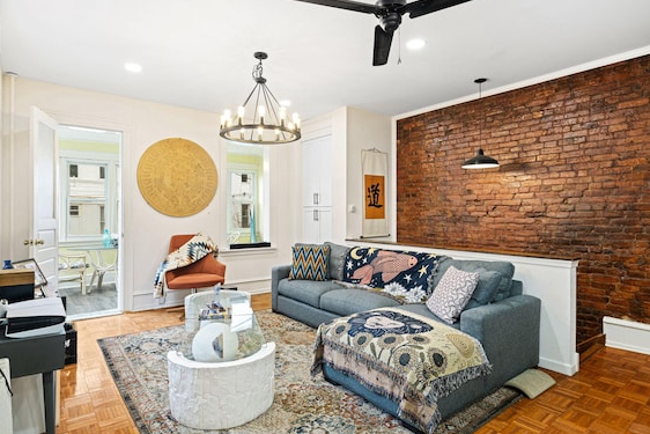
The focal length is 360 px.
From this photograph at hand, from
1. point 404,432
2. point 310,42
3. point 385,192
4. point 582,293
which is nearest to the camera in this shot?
point 404,432

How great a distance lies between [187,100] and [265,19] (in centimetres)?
223

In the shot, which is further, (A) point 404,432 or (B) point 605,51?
(B) point 605,51

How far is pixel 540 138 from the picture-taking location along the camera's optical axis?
3974 mm

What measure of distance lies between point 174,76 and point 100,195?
12.1 feet

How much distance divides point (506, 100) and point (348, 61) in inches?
80.0

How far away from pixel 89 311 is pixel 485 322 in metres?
4.50

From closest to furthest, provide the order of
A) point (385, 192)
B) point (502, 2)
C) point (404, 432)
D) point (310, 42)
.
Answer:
point (404, 432) → point (502, 2) → point (310, 42) → point (385, 192)

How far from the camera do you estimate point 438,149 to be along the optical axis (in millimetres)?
4916

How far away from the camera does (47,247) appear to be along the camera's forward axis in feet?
12.2

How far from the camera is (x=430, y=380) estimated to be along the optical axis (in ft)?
6.41

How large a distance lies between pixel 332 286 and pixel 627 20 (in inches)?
129

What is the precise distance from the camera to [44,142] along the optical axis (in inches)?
145

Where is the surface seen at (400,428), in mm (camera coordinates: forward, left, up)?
(2050, -428, -1201)

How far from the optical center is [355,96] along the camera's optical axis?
4.51m

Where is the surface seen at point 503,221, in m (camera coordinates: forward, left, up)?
(4.27, -2.08, -0.06)

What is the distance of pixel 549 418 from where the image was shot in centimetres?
221

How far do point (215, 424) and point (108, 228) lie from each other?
5.59 metres

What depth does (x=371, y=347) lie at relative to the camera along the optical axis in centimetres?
220

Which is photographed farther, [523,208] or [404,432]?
[523,208]

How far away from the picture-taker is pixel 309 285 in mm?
3875

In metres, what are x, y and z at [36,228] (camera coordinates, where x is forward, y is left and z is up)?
(3.45, 2.79, -0.11)
